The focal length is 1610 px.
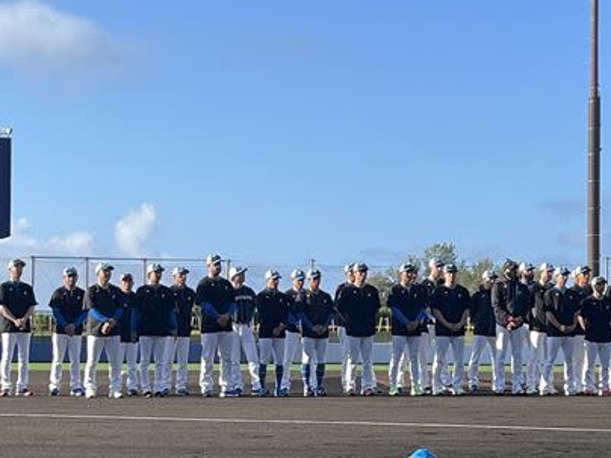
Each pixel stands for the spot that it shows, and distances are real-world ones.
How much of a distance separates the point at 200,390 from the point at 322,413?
704cm

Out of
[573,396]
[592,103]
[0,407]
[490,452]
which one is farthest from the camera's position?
[592,103]

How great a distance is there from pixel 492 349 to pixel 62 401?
7641 millimetres

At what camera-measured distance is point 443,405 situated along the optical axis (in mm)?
23503

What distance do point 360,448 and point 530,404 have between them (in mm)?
8366

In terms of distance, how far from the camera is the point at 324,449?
15976mm

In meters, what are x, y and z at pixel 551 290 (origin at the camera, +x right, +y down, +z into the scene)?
(4.10, 1.03, 26.82)

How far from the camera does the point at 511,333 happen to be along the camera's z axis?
1072 inches

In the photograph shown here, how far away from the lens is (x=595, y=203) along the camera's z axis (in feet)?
161

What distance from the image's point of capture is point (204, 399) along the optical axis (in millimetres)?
25402

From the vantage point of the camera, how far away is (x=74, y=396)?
85.0ft

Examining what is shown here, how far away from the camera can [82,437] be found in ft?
57.0

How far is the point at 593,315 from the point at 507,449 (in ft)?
36.9

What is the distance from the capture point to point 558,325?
26770 mm

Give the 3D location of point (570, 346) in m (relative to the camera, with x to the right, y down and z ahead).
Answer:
(4.47, 1.99, 27.06)

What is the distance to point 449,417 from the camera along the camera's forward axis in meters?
20.7

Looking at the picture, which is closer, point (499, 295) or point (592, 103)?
point (499, 295)

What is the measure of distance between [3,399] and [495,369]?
27.8ft

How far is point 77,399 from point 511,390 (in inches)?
292

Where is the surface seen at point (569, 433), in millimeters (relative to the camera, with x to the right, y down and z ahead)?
(2974, 2301, 18121)

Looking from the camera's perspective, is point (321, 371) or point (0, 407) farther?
point (321, 371)

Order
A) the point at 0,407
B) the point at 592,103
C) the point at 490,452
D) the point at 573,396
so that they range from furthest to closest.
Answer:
1. the point at 592,103
2. the point at 573,396
3. the point at 0,407
4. the point at 490,452

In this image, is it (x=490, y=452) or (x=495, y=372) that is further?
(x=495, y=372)
